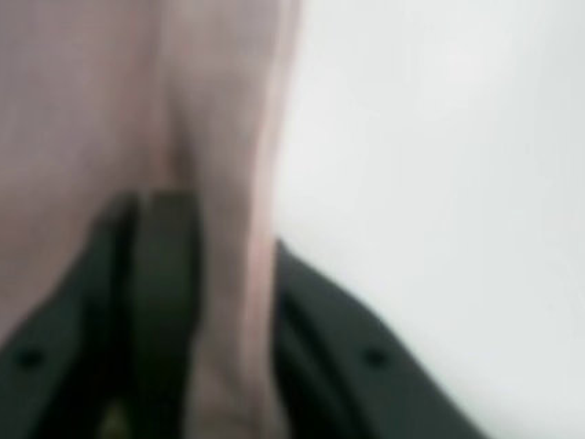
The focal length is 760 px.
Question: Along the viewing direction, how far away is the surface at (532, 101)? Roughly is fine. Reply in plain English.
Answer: 13 cm, roughly.

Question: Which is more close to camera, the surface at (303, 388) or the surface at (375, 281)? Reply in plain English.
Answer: The surface at (303, 388) is closest.

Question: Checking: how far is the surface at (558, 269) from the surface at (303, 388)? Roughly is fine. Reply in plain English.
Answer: Looks like 6 cm.

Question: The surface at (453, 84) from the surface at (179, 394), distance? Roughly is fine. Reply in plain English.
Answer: 7 cm

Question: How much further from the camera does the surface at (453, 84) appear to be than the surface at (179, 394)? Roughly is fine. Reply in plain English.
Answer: By about 4 cm.

